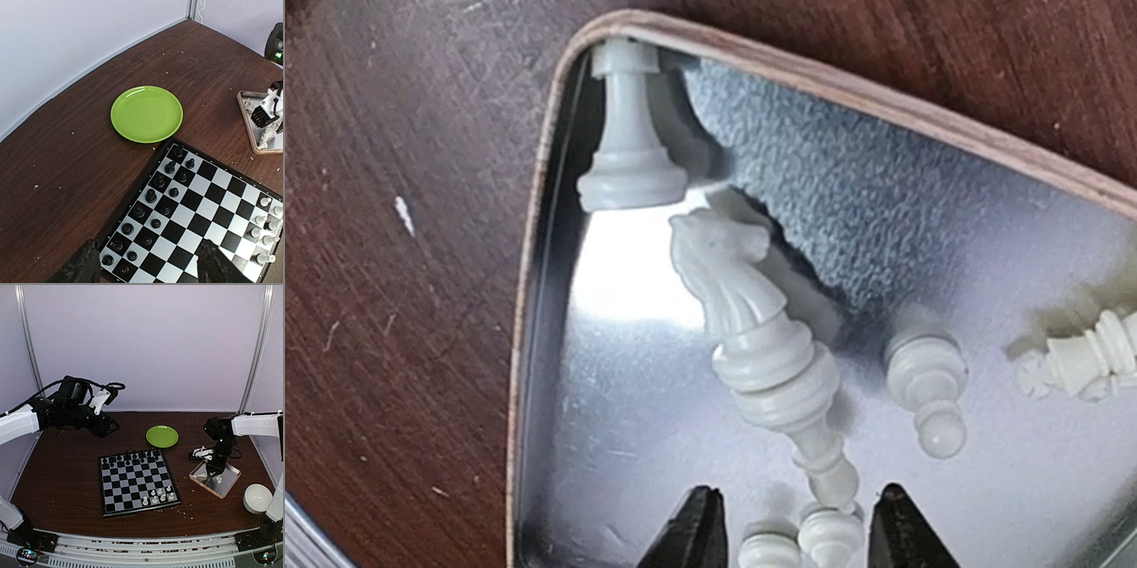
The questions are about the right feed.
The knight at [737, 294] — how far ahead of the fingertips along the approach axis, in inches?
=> 0.7 in more.
